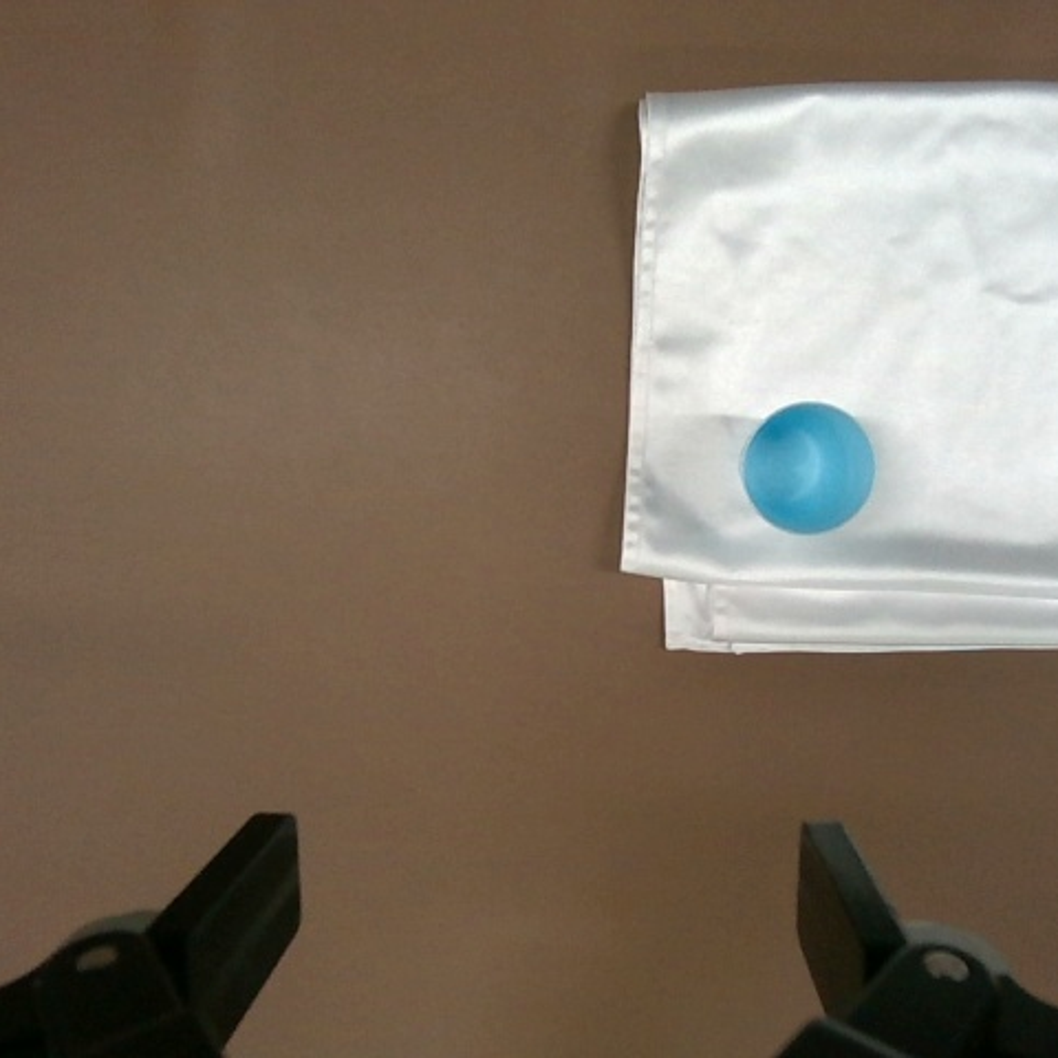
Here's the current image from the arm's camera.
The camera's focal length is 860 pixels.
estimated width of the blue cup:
3 inches
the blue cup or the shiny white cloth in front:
the blue cup
